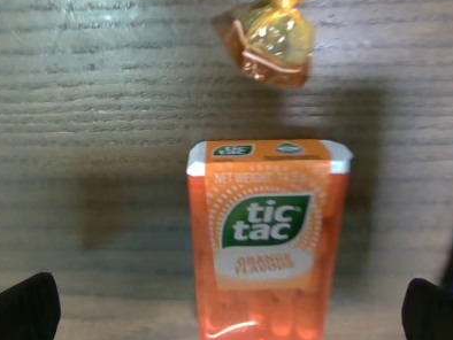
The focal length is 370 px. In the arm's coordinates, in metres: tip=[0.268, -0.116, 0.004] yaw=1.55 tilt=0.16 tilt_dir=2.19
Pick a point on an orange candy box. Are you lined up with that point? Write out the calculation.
Orange candy box: pixel (273, 241)
Going straight down, the gripper lands at: (223, 297)
Gap right in the image ≈ 0.013 m
Gap up in the image ≈ 0.017 m
Image right, in the arm's axes = (cos(yaw), sin(yaw)) = (cos(1.55), sin(1.55)) = (0.021, 1.000)
Image up, in the arm's axes = (-sin(yaw), cos(yaw)) = (-1.000, 0.021)
Move = gap right × image right + gap up × image up = 0.013 × (0.021, 1.000) + 0.017 × (-1.000, 0.021) = (-0.017, 0.013) m
Target = tip + move = (0.268, -0.116) + (-0.017, 0.013) = (0.251, -0.103) m
Distance to move = √((-0.017)² + 0.013²) = 0.021 m
Lined up (within 0.02 m)? 0.021 ≥ 0.02, so no
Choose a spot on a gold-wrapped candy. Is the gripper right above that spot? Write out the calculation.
Gold-wrapped candy: pixel (273, 24)
Going straight down, the gripper lands at: (223, 297)
Gap right in the image ≈ 0.013 m
Gap up in the image ≈ 0.066 m
Image right, in the arm's axes = (cos(yaw), sin(yaw)) = (cos(1.55), sin(1.55)) = (0.021, 1.000)
Image up, in the arm's axes = (-sin(yaw), cos(yaw)) = (-1.000, 0.021)
Move = gap right × image right + gap up × image up = 0.013 × (0.021, 1.000) + 0.066 × (-1.000, 0.021) = (-0.066, 0.014) m
Target = tip + move = (0.268, -0.116) + (-0.066, 0.014) = (0.202, -0.102) m
Distance to move = √((-0.066)² + 0.014²) = 0.067 m
Lined up (within 0.02 m)? 0.067 ≥ 0.02, so no
